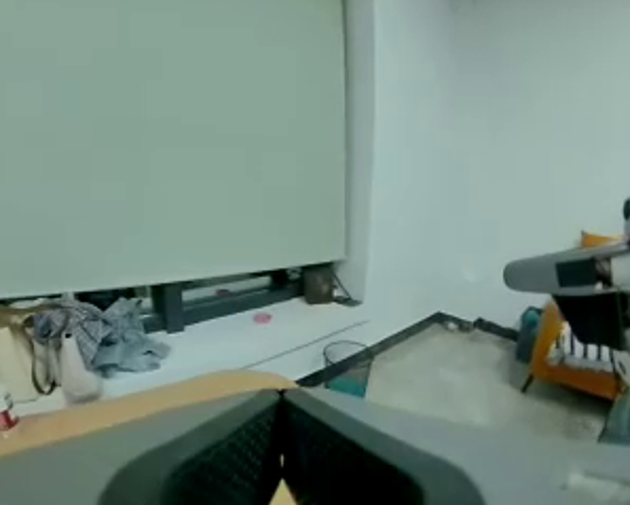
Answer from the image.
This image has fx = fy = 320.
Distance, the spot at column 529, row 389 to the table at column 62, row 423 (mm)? 1989 mm
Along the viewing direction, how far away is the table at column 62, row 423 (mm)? 589 mm
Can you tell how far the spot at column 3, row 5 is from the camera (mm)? 535 mm
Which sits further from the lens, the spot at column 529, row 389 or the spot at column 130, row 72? the spot at column 529, row 389
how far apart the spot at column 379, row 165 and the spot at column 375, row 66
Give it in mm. 488 mm
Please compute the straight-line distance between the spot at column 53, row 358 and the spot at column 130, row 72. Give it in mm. 976 mm
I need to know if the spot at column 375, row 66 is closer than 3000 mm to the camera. yes
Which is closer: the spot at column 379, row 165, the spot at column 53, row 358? the spot at column 53, row 358
